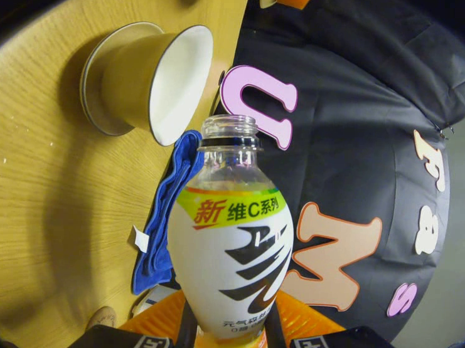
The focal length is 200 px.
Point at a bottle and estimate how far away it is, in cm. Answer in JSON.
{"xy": [229, 222], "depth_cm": 7.7}
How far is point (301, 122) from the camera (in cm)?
70.6
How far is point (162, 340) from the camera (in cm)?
6.5
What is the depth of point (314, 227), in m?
0.582
